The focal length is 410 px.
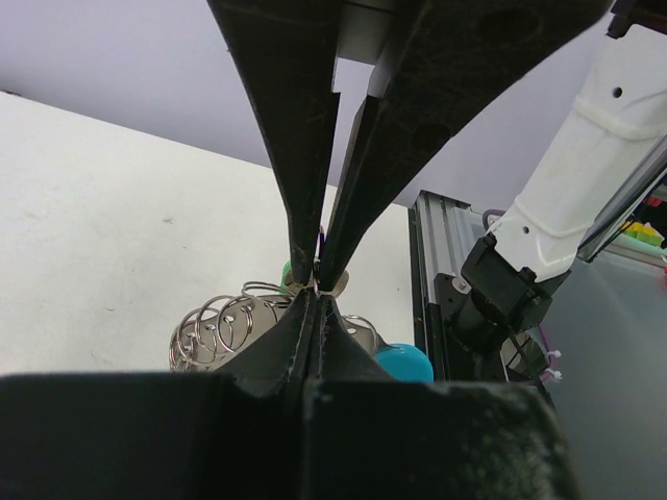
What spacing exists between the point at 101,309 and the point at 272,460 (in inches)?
15.64

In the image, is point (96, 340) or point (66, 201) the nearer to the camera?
point (96, 340)

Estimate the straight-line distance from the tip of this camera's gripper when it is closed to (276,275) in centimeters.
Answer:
34.0

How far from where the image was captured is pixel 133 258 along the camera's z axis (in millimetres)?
447

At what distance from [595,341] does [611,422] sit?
5.04 inches

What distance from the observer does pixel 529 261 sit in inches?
14.13

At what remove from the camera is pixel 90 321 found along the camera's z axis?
0.379m

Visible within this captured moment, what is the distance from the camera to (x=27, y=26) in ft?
1.976

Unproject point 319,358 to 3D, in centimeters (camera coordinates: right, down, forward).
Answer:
(-0.3, 2.2, 8.6)

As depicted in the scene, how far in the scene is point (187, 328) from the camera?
17.4 cm

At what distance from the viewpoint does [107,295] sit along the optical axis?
1.329ft

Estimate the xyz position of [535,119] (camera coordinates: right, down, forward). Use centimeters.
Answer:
(30.6, -20.3, 60.9)

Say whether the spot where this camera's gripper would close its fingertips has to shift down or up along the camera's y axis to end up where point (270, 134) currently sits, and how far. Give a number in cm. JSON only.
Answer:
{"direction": "up", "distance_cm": 4.4}

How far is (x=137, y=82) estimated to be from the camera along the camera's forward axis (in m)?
0.637

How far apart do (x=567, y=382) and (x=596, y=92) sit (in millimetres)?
345

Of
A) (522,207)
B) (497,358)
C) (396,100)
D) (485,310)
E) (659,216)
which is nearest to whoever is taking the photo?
(396,100)

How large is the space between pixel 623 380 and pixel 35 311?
25.97 inches

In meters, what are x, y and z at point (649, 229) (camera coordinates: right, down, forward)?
(0.666, -0.052, 0.847)

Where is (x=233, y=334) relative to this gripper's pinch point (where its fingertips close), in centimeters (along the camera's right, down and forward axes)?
(-3.4, 1.5, 1.3)

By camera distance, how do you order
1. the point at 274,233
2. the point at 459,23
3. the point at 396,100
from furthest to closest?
the point at 274,233 → the point at 396,100 → the point at 459,23

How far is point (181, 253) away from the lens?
18.51 inches

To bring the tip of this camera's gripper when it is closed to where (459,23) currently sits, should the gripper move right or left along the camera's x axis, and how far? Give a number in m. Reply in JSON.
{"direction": "right", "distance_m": 0.024}

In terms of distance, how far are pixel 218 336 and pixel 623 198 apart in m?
0.693

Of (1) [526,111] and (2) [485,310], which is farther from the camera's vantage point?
(1) [526,111]

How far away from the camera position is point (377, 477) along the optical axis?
0.029 metres

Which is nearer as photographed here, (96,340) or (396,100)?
(396,100)

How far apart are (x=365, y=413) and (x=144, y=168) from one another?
0.613m
